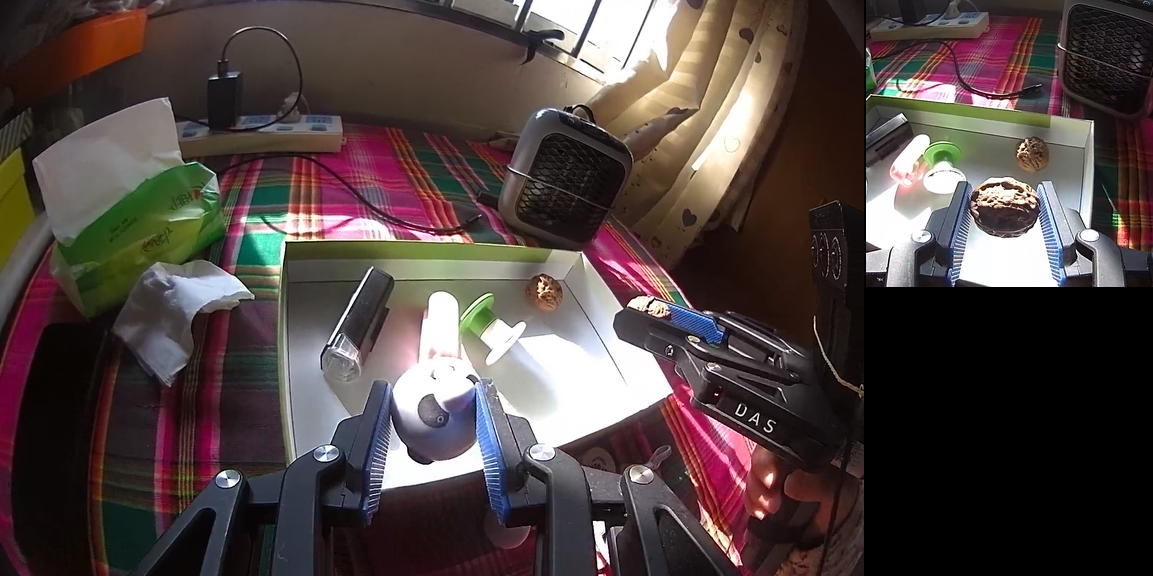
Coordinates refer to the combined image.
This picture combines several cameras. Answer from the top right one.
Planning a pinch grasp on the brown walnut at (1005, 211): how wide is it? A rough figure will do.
Probably around 3 centimeters.
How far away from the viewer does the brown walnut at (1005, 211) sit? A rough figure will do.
That's 10 centimeters.
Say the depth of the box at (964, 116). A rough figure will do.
24 centimeters or so.
